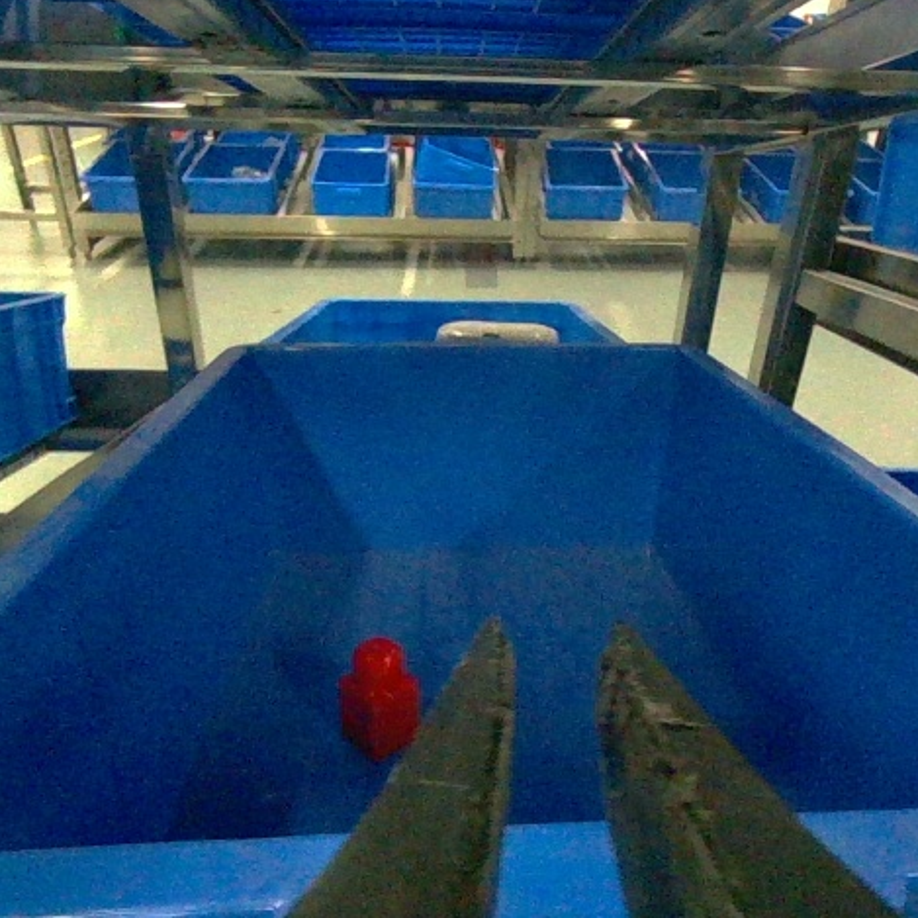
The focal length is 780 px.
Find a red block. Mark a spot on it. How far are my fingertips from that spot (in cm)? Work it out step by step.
Where the fingertips would meet: pixel (551, 640), depth ~ 10.1 cm
Red block: pixel (380, 695), depth ~ 39.5 cm
Forward = object depth - fingertip depth = 39.5 - 10.1 = 29.4 cm
Right of the fingertips ~ -6.0 cm
Down from the fingertips ~ 9.5 cm
Total distance = sqrt(forward**2 + right**2 + down**2) = sqrt(29.4**2 + (-6.0)**2 + 9.5**2) = 31.5 cm
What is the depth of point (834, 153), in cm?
86.1
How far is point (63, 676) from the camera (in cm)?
27.6
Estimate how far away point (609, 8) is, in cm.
43.8
